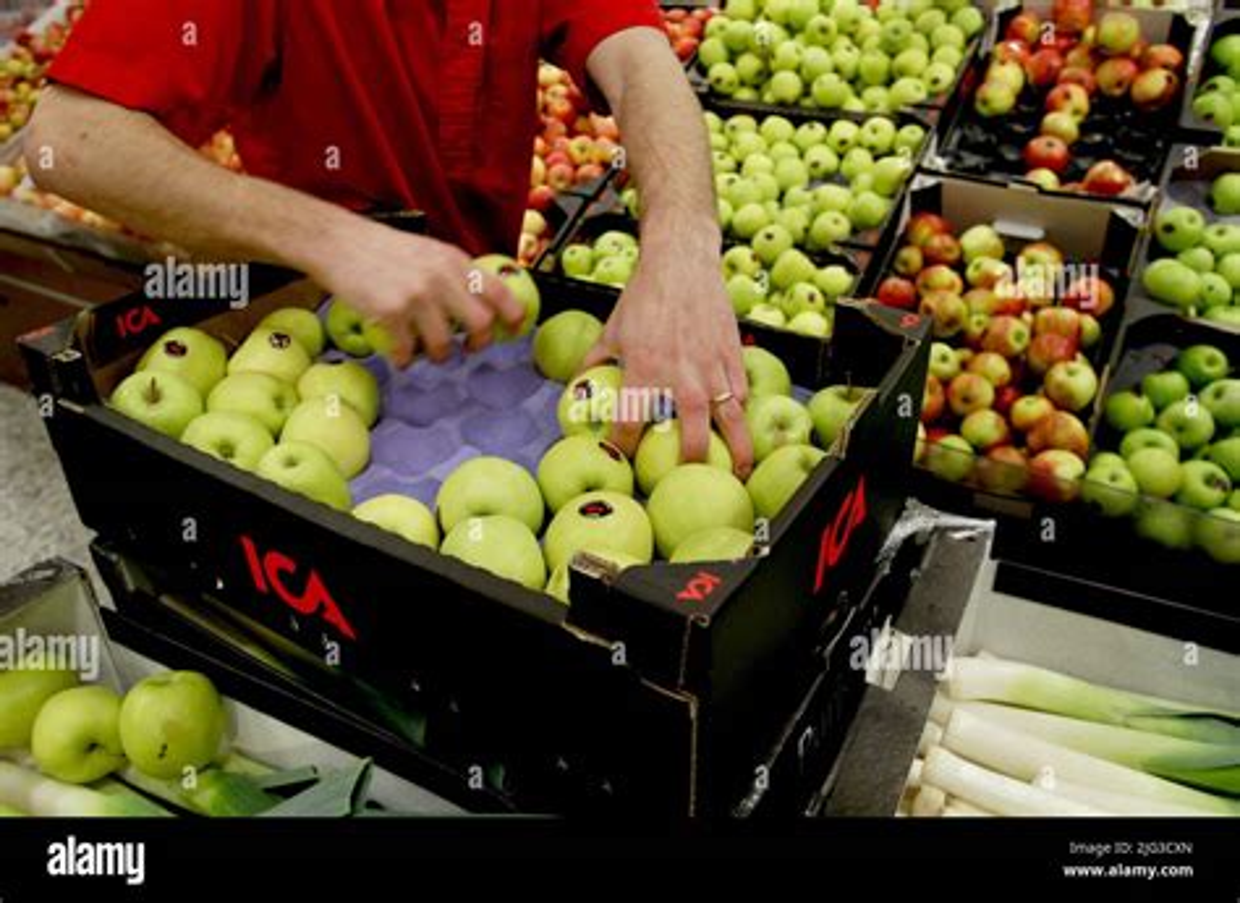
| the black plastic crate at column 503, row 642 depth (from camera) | 42 in |
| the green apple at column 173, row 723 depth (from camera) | 49 in |
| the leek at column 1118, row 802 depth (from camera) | 52 in |
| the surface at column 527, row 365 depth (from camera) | 54 in |
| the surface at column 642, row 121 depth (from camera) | 60 in |
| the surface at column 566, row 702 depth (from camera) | 42 in |
